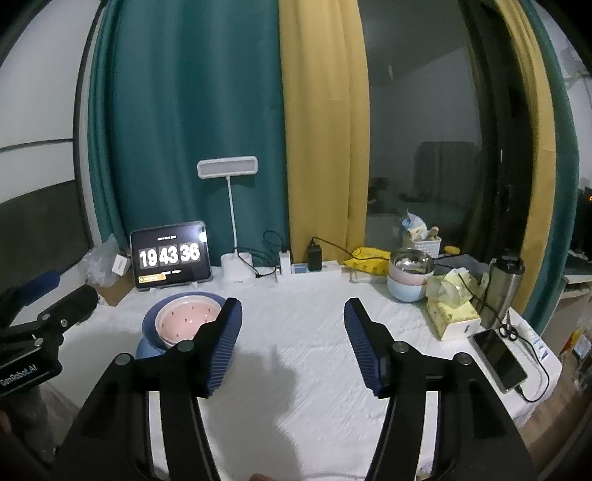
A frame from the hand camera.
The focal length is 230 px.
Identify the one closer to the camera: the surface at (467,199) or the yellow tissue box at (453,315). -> The yellow tissue box at (453,315).
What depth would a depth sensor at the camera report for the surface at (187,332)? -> ~36.6cm.
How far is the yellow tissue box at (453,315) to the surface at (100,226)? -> ~99.3cm.
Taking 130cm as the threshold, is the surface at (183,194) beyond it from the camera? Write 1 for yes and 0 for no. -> 0
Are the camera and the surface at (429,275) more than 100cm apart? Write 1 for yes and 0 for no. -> 0
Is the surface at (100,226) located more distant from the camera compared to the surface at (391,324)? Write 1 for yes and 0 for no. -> 1
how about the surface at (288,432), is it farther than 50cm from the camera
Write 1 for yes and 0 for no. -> 0
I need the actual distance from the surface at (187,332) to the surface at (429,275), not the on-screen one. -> ~51.3cm.
